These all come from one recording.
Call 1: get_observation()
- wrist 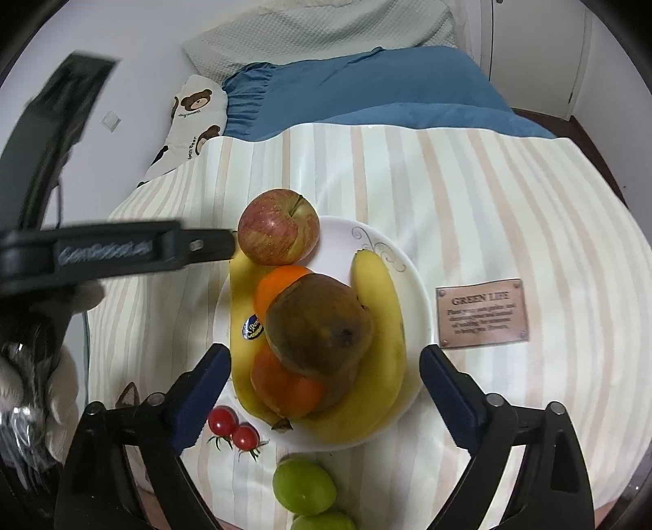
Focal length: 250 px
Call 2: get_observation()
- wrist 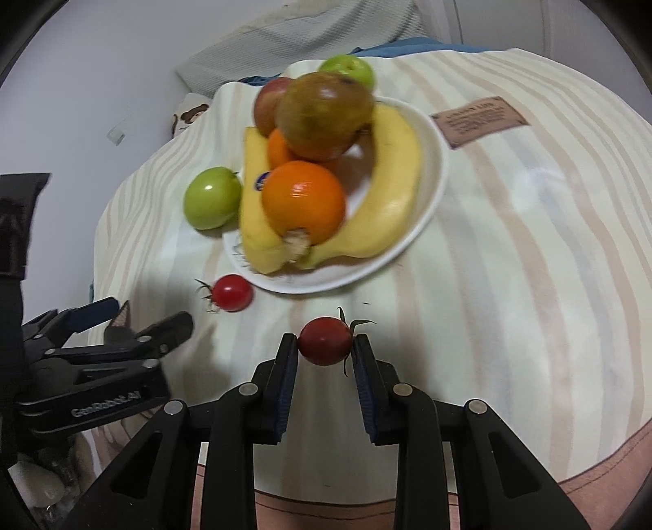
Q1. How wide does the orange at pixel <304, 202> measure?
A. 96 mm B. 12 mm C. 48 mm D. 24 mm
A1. C. 48 mm

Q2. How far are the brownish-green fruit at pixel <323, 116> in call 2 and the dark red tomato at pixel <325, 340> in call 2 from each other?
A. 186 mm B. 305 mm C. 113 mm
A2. C. 113 mm

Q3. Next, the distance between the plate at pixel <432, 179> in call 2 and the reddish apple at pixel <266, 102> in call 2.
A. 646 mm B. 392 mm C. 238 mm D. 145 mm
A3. D. 145 mm

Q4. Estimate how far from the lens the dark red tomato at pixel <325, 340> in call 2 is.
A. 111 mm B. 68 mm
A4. A. 111 mm

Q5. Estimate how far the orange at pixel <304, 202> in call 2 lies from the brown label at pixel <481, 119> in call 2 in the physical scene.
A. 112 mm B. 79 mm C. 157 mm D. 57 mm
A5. C. 157 mm

